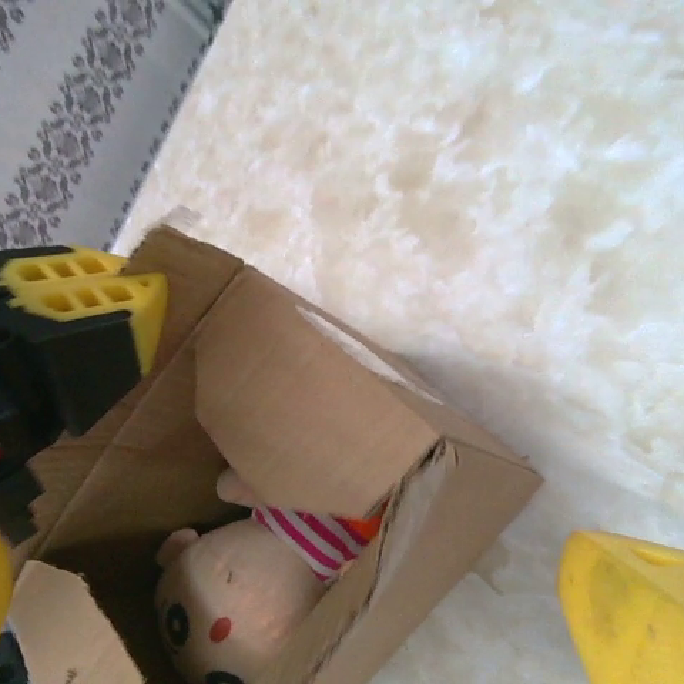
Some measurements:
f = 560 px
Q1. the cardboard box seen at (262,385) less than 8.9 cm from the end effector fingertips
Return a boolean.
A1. false

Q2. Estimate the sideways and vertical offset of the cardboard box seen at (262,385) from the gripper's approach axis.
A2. left 0.8 cm, then down 4.7 cm

